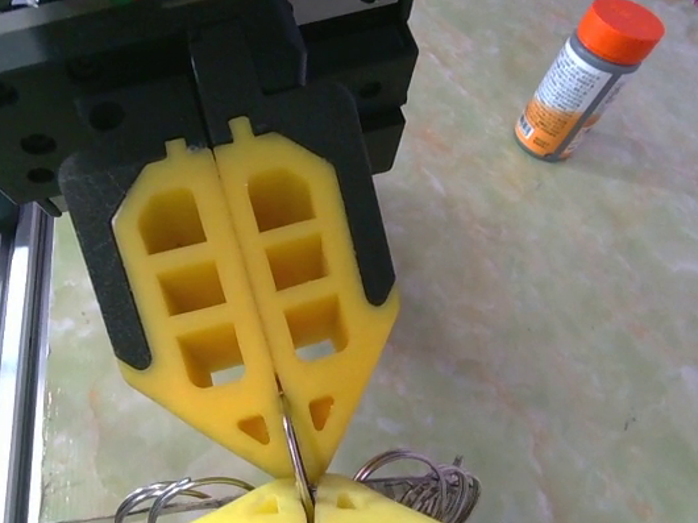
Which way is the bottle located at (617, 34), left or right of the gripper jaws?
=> right
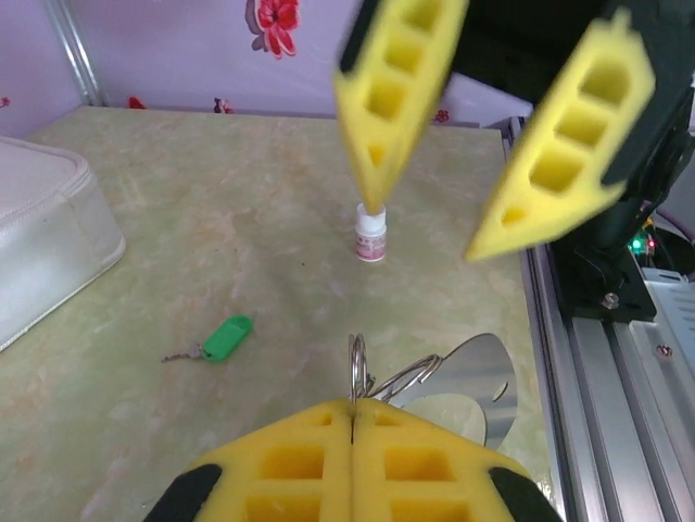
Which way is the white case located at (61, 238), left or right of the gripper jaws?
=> left
